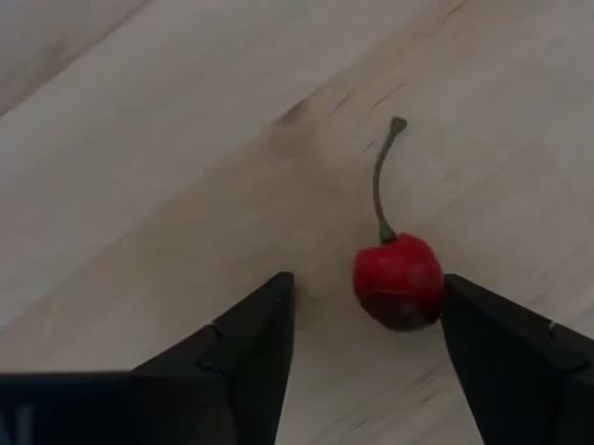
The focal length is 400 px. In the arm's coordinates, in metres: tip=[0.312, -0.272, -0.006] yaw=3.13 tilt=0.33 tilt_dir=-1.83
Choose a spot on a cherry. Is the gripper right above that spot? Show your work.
Cherry: pixel (399, 283)
Where the gripper would land: (367, 295)
Gap right in the picture ≈ 0.007 m
Gap up in the picture ≈ 0.005 m
Picture right, in the arm's axes = (cos(yaw), sin(yaw)) = (cos(3.13), sin(3.13)) = (-1.000, 0.012)
Picture up, in the arm's axes = (-sin(yaw), cos(yaw)) = (-0.012, -1.000)
Move = gap right × picture right + gap up × picture up = 0.007 × (-1.000, 0.012) + 0.005 × (-0.012, -1.000) = (-0.007, -0.005) m
Target = tip + move = (0.312, -0.272) + (-0.007, -0.005) = (0.305, -0.277) m
Distance to move = √((-0.007)² + (-0.005)²) = 0.009 m
Lined up (within 0.02 m)? 0.009 < 0.02, so yes
